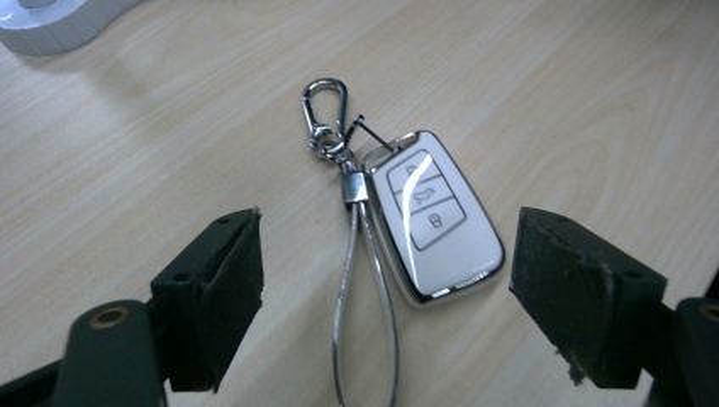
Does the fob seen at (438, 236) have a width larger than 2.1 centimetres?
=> yes
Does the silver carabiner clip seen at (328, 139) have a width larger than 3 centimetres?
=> no
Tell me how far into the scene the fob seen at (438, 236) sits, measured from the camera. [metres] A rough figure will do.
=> 0.13 metres
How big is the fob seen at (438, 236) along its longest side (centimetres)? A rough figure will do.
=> 6 centimetres
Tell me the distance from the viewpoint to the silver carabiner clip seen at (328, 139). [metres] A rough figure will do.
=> 0.16 metres
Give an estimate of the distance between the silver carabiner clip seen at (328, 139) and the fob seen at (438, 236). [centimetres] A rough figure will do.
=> 6 centimetres
